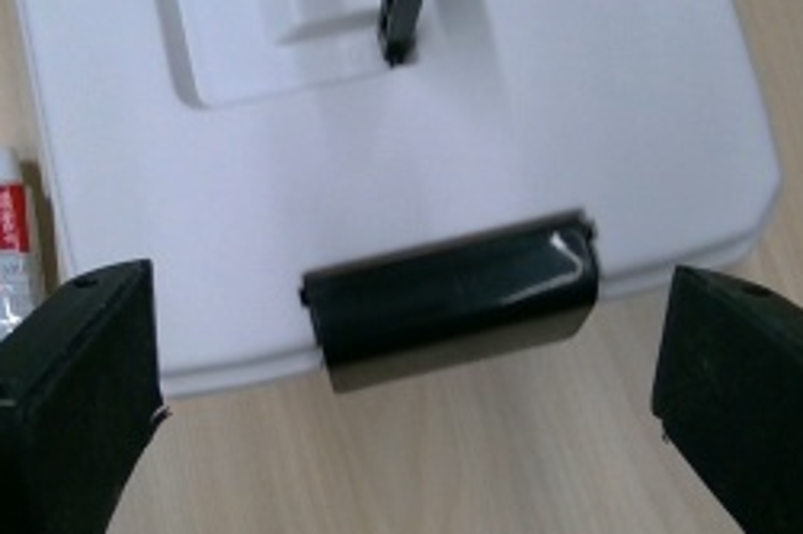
<question>How much does the black latch at 449,298 measure along its longest side (centimetres)? No need to be exact.</question>
<answer>about 7cm</answer>
<question>i need the depth for the black latch at 449,298
Answer in centimetres. No need to be exact.</question>
<answer>about 16cm</answer>
